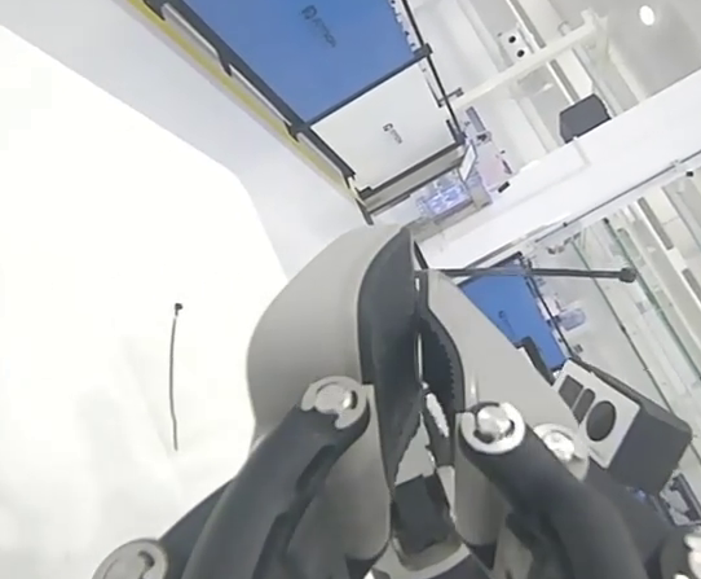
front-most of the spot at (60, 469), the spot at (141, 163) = The spot at (60, 469).
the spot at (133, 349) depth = 17.3 inches.
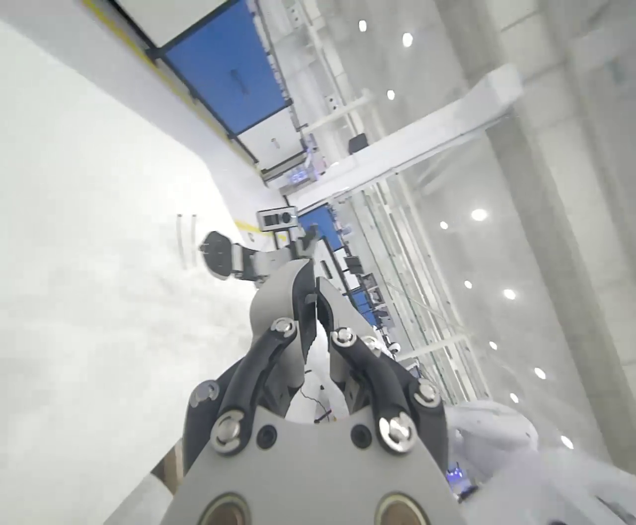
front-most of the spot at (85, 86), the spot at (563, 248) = The spot at (85, 86).
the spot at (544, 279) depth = 100.6 inches.
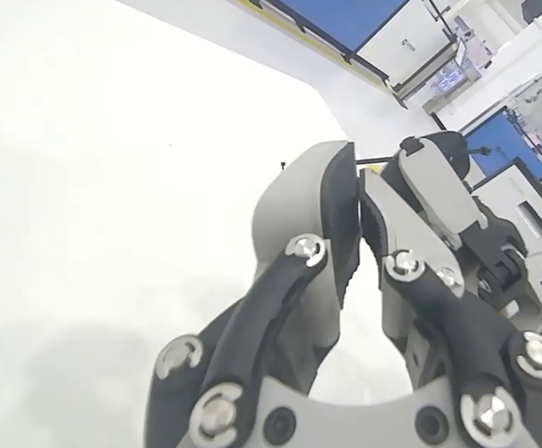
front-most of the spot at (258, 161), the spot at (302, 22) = The spot at (258, 161).
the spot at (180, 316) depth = 11.7 inches.
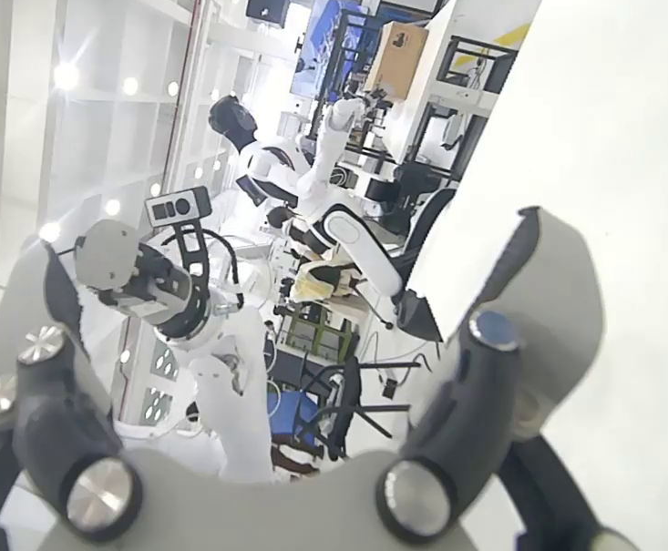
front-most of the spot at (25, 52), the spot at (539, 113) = The spot at (539, 113).
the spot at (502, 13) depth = 99.8 inches.
